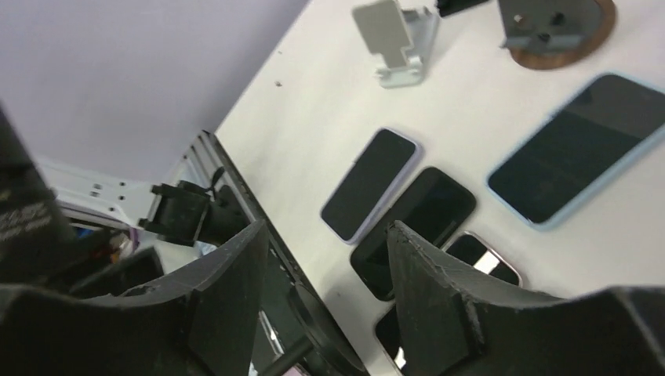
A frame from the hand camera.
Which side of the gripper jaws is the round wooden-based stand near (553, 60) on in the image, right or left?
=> right
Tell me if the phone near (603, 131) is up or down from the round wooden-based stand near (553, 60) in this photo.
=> down
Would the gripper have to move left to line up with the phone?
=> no
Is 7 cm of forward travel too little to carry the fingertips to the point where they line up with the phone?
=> yes
